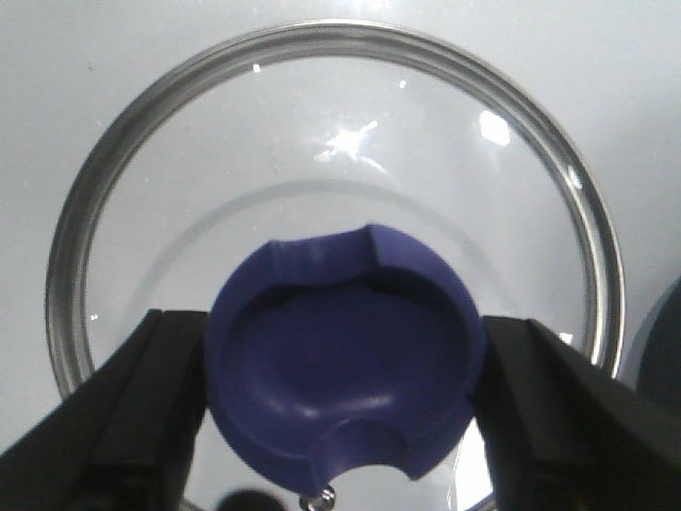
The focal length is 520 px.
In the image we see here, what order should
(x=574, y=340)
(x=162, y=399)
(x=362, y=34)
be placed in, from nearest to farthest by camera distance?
(x=162, y=399) → (x=362, y=34) → (x=574, y=340)

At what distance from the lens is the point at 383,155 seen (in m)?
0.213

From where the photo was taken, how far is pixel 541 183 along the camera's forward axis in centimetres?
21.4

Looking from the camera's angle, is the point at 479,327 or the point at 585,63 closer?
the point at 479,327

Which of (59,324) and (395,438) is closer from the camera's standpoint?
(395,438)

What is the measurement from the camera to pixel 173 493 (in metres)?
0.082

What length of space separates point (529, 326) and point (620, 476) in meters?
0.034

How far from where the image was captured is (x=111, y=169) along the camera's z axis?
154 mm

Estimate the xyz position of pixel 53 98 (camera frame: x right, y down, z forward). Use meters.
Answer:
(-0.115, -0.053, 0.210)

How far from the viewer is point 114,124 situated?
155 mm

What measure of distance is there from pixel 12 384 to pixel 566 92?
0.252 m

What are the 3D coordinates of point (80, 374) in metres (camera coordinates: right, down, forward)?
(-0.074, 0.041, 0.150)

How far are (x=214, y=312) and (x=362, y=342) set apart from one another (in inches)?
1.10

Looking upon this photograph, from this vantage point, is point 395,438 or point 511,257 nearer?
point 395,438

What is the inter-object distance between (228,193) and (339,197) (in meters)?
0.045

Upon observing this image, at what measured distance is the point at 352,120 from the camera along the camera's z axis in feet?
0.696

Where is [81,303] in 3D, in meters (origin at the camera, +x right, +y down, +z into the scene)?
(-0.076, 0.021, 0.153)

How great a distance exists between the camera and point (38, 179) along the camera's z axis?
21.0 centimetres

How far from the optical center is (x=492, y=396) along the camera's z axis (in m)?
0.094

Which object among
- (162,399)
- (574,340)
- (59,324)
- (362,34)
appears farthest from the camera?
(574,340)

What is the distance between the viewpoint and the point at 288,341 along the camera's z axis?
0.097 meters

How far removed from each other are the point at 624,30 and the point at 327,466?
0.209 metres

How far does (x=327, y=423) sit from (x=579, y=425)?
43mm
